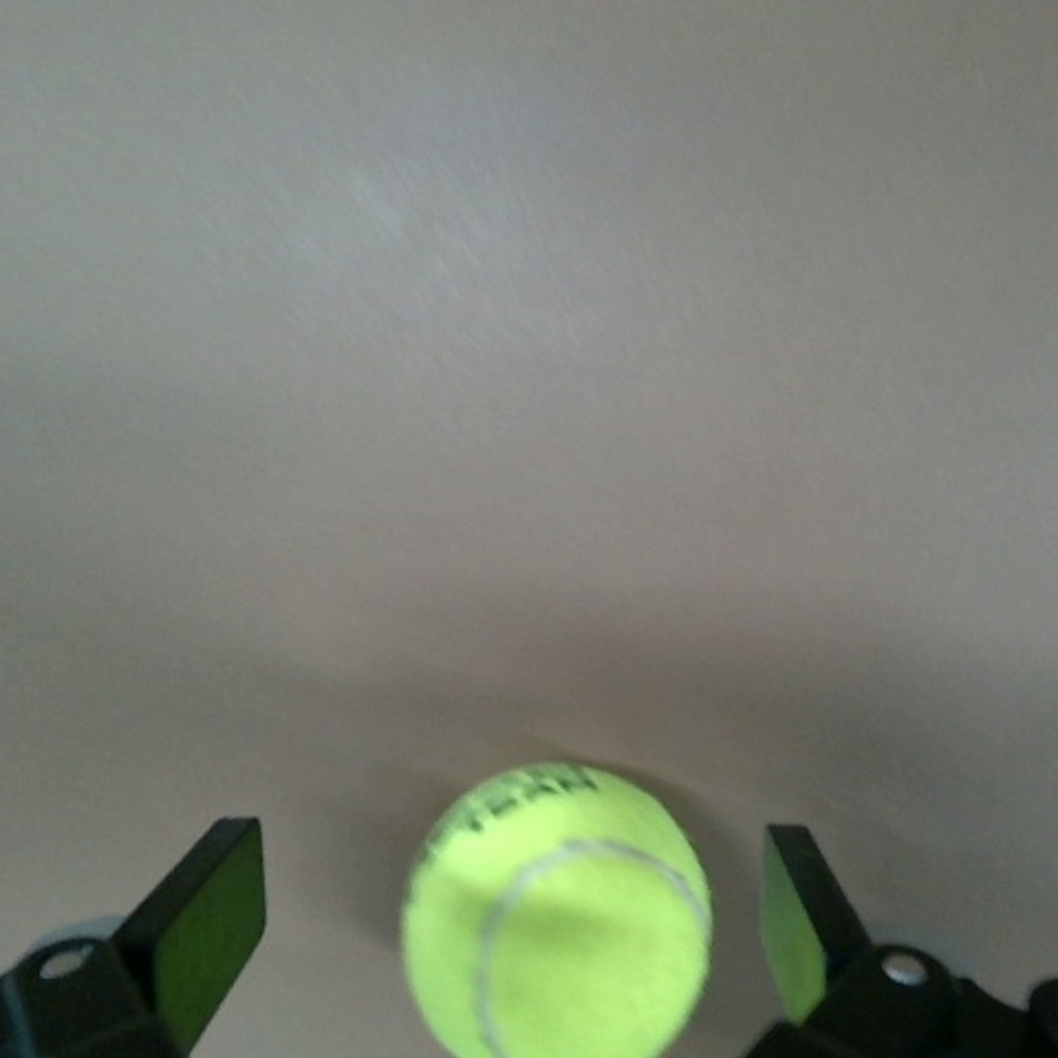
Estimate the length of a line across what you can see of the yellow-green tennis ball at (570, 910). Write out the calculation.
Actual size: about 6.8 cm
Edges: (402, 910), (710, 910)
Size in the image = 710 - 402 = 308 px
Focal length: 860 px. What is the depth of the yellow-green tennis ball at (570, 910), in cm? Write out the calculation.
Distance = focal length * actual size / size in the image = 860 * 6.8 / 308 = 19.0 cm
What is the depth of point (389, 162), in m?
0.214
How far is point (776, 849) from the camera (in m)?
0.136
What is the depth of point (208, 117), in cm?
21.7
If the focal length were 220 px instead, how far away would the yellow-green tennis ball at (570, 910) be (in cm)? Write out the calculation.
Distance = focal length * actual size / size in the image = 220 * 6.8 / 308 = 4.9 cm
